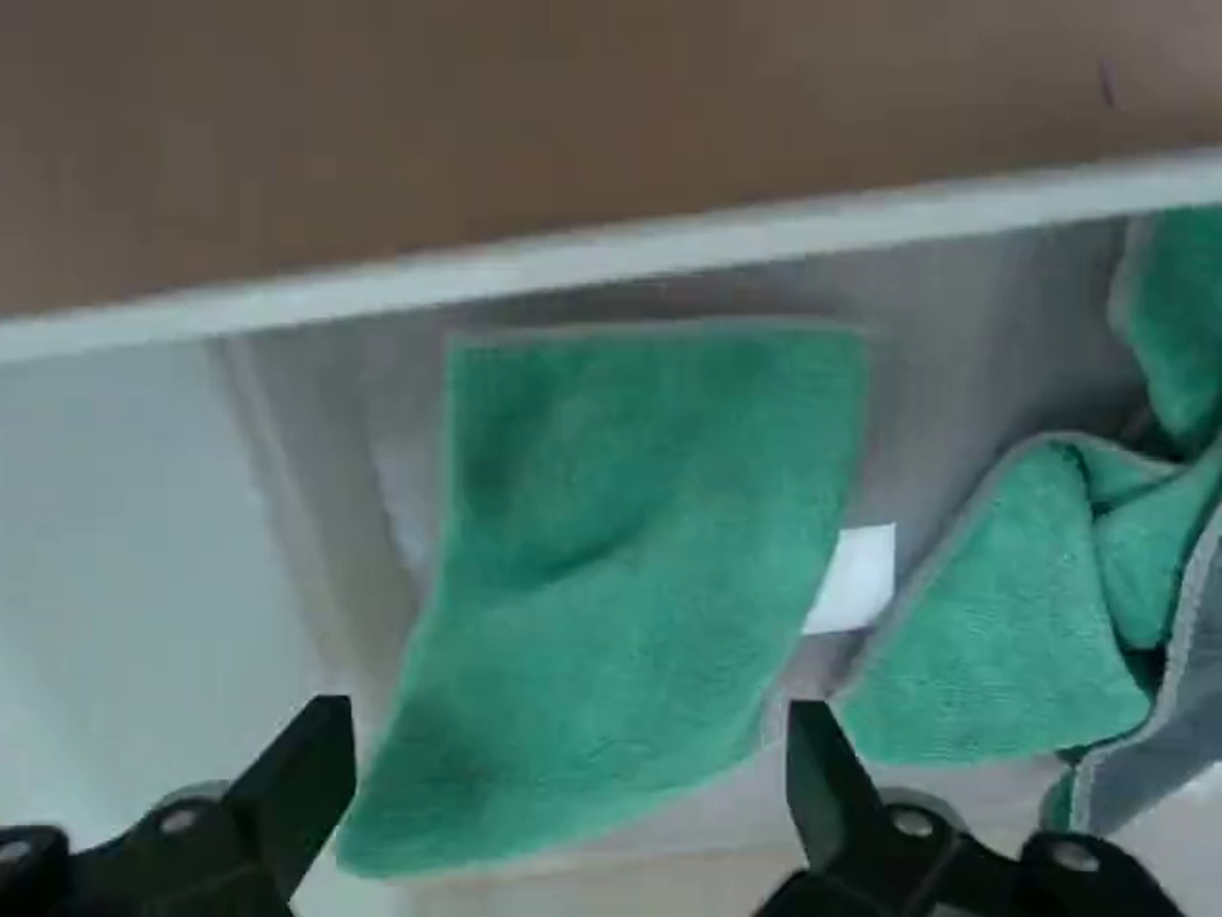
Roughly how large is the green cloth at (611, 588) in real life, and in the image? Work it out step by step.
Actual size ≈ 13.2 cm
Endpoints: (553, 843), (671, 325)
Size in pixels = √((671 - 553)² + (843 - 325)²) = 531 px
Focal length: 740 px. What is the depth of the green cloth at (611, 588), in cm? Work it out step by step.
Distance from the camera = focal length × actual size / size in pixels = 740 × 13.2 / 531 = 18.4 cm
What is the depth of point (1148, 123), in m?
0.171
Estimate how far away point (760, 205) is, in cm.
17.7
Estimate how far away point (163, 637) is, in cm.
22.7
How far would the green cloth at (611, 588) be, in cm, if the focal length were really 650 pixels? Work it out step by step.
Distance from the camera = focal length × actual size / size in pixels = 650 × 13.2 / 531 = 16.2 cm
